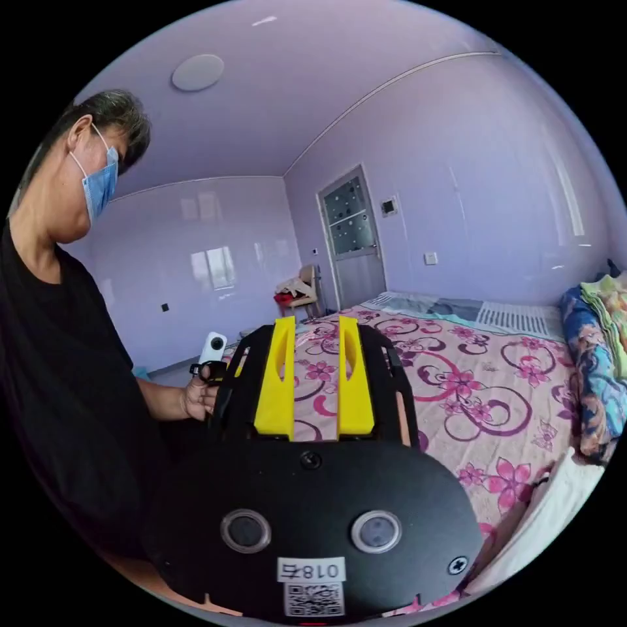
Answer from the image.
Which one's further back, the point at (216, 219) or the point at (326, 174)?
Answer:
I think the point at (216, 219).
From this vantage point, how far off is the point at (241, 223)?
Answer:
That's 2.34 m.
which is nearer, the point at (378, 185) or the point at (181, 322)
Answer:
The point at (378, 185) is closer to the camera.
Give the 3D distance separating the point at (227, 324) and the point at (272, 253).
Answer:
Somewhere around 1.23 m.
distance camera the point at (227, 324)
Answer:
The depth is 2.41 m.
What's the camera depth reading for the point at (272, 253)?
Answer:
Approximately 2.63 m.
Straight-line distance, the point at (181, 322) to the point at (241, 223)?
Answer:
Approximately 1.62 m.
